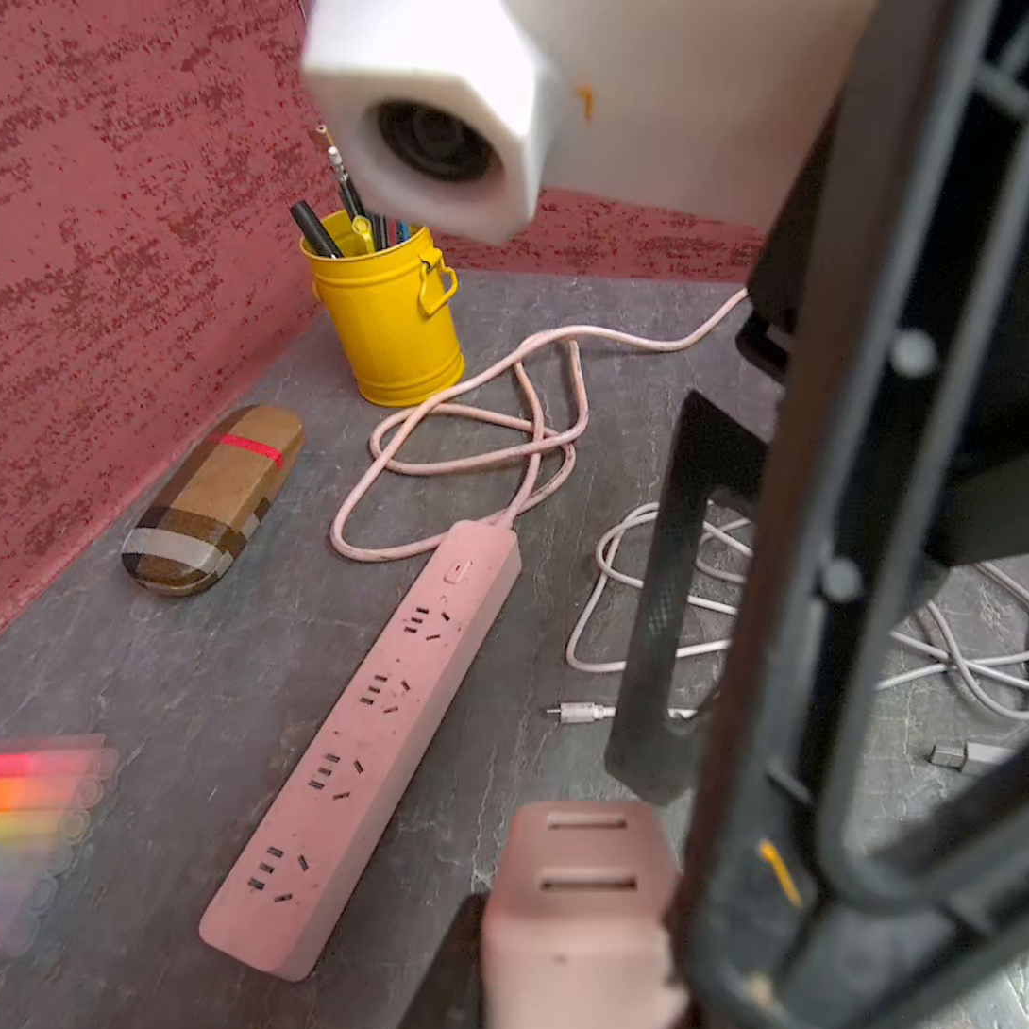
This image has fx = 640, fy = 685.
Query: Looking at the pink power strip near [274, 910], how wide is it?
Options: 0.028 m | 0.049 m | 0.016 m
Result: 0.049 m
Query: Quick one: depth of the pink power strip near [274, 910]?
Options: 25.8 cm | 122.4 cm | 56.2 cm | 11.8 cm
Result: 25.8 cm
